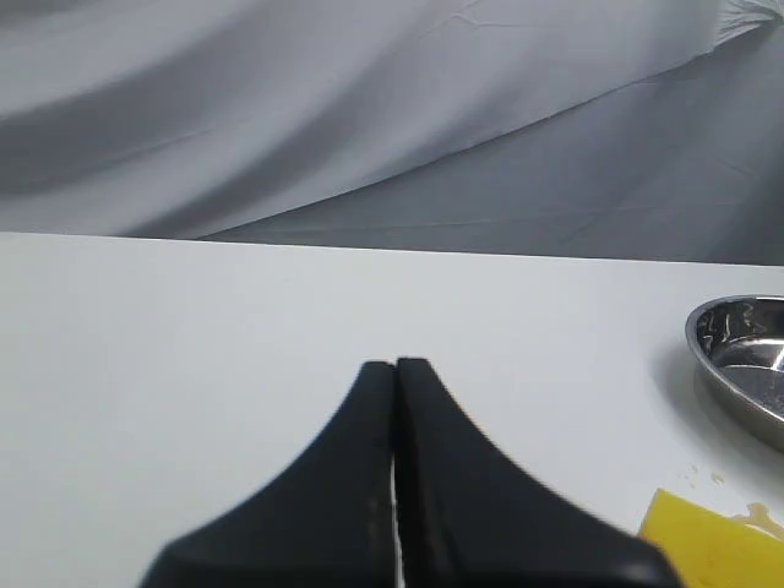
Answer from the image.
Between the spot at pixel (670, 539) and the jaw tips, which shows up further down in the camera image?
the spot at pixel (670, 539)
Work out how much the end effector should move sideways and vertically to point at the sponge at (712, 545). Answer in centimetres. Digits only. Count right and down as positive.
14.0, 13.7
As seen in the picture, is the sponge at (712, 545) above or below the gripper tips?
below
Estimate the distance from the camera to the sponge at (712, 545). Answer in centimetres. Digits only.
26.8
